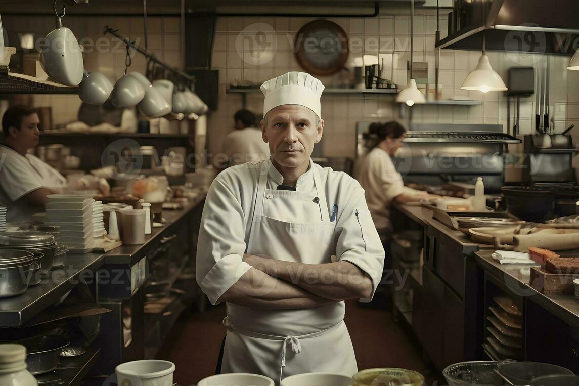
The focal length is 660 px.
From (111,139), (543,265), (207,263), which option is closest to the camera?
(207,263)

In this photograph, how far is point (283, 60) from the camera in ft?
27.8

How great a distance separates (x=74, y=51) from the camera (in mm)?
2849

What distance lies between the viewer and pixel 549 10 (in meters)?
4.24

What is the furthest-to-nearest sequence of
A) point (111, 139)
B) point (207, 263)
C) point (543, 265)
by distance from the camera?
1. point (111, 139)
2. point (543, 265)
3. point (207, 263)

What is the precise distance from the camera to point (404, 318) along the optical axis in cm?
596

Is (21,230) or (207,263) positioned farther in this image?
(21,230)

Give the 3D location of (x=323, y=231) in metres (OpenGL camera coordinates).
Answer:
(0.12, -0.14, -2.34)

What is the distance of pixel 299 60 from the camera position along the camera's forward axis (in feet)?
27.5

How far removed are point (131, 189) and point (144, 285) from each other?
150 centimetres

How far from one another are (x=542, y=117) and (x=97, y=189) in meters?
5.79

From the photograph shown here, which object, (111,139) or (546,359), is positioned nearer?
(546,359)

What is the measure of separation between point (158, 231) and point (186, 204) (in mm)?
1728

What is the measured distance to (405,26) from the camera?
8.50 m

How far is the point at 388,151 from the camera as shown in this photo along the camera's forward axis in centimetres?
703

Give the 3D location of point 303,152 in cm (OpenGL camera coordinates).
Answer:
(5, 14, -228)

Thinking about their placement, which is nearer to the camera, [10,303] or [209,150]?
[10,303]

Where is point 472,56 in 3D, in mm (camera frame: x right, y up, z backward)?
(2384, 1778, -8504)

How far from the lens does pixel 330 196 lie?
7.79 ft

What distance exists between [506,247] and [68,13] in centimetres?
660

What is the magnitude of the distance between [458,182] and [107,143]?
442 cm

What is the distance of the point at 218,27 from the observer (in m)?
8.44

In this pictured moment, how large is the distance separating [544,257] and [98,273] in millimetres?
2200
